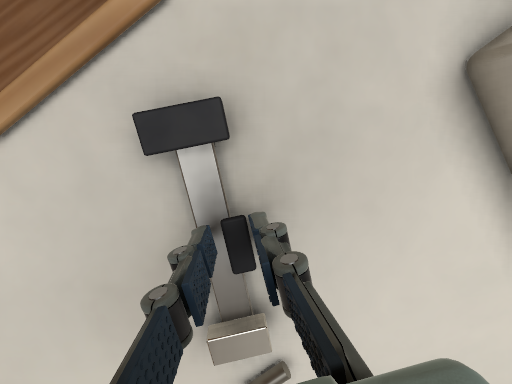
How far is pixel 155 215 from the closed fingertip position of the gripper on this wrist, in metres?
0.081

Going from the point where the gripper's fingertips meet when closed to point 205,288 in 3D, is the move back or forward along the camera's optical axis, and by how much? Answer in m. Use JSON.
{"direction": "back", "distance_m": 0.030}

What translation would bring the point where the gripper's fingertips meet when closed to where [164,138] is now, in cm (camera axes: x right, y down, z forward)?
(-4.4, -7.1, -0.5)

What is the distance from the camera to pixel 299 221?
0.219 m

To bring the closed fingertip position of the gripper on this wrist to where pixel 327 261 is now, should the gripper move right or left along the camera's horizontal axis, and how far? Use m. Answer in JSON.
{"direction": "right", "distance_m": 0.083}

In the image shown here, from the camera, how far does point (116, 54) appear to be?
177 mm

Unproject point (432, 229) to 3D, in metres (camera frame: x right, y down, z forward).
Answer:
(0.166, 0.035, 0.232)

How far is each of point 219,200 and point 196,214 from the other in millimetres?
22

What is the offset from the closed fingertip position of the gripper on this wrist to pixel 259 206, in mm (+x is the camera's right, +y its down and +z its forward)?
(19, -24, 47)

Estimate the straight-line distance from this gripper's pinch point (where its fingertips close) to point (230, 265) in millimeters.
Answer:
56

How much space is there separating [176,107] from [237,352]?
7.86 inches

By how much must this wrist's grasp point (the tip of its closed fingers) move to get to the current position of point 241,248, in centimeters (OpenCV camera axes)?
(0.5, 0.7, 2.5)

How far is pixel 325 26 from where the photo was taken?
184 millimetres

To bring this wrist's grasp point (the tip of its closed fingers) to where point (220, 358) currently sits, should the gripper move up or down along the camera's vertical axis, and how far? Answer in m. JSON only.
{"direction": "down", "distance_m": 0.104}

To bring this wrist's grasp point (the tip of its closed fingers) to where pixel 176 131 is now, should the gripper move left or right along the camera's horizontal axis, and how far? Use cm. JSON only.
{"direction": "left", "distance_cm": 3.6}

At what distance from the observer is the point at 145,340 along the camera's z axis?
0.273ft

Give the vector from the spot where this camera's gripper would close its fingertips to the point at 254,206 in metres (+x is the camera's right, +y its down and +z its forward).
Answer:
(0.014, -0.024, 0.046)

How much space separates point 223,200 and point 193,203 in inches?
0.95

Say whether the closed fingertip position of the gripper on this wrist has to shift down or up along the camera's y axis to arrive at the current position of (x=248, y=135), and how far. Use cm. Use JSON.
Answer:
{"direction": "up", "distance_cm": 8.2}

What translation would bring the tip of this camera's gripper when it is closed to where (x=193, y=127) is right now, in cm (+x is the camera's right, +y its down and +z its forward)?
(-2.5, -7.9, -0.5)
